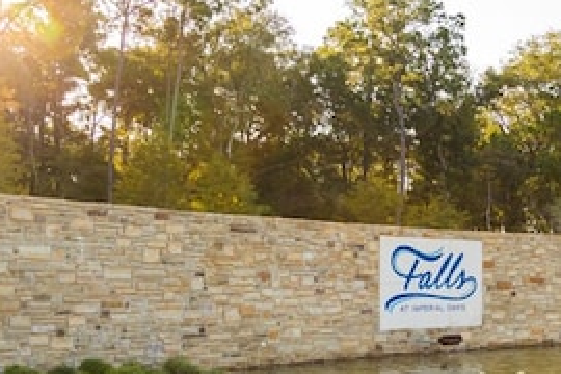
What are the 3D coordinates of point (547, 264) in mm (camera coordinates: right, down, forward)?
(5757, 1659, 16177)

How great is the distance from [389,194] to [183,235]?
653 inches

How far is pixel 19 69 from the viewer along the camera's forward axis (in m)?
31.5

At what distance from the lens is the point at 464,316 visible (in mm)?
14719

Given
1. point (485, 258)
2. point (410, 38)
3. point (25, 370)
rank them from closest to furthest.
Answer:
point (25, 370), point (485, 258), point (410, 38)

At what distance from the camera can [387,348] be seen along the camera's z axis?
1374cm

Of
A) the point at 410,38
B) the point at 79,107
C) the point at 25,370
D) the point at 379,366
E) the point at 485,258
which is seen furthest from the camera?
the point at 79,107

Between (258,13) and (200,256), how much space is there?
66.2 ft

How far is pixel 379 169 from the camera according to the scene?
33833 mm

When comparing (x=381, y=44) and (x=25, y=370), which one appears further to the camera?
(x=381, y=44)

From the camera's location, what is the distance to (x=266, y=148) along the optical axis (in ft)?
109

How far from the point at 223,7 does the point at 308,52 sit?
6.03 meters

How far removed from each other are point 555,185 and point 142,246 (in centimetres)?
2487

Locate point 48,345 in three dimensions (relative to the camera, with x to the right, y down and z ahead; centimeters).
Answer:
(-285, 200, 1011)

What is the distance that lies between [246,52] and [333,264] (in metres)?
17.8

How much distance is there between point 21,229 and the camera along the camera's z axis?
10126 millimetres

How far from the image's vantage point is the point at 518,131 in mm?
34093

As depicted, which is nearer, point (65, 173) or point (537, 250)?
point (537, 250)

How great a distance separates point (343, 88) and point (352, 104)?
32.9 inches

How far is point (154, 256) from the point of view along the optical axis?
11.4 metres

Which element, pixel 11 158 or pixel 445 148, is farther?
pixel 445 148

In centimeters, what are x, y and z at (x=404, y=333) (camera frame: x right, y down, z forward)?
(225, 267, 1394)

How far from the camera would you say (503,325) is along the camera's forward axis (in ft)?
50.3
